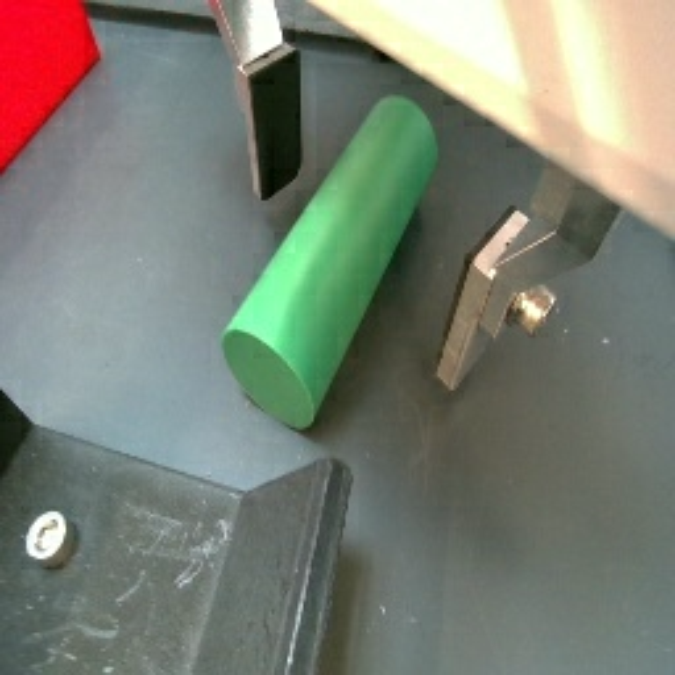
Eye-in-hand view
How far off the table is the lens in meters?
0.12m
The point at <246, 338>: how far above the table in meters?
0.03m
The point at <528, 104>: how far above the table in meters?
0.08m
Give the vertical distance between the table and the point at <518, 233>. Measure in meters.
0.04m
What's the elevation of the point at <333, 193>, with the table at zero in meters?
0.03m
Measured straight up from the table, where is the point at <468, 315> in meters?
0.03m
